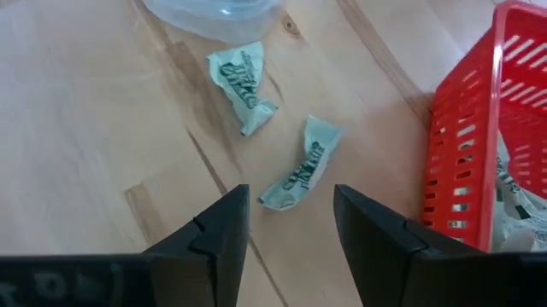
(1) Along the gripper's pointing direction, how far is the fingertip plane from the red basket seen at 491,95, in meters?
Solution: 0.014 m ahead.
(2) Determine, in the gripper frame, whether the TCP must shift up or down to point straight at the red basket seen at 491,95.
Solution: It's up.
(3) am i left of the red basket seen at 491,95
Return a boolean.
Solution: true
